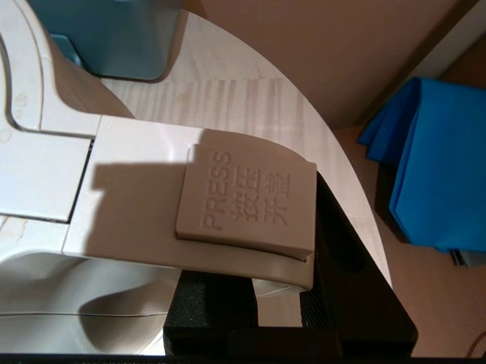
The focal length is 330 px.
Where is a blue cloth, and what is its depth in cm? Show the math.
Position in the image: (476, 167)
Edge pixels: (446, 251), (478, 88)
Span in pixels = sqrt((478 - 446)^2 + (251 - 88)^2) = 166 px
Physical span: about 24.8 cm
Depth = focal length * physical span / span in pixels = 330 * 24.8 / 166 = 49.3 cm
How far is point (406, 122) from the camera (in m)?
0.481
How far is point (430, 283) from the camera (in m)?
0.527
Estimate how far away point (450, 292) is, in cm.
52.2
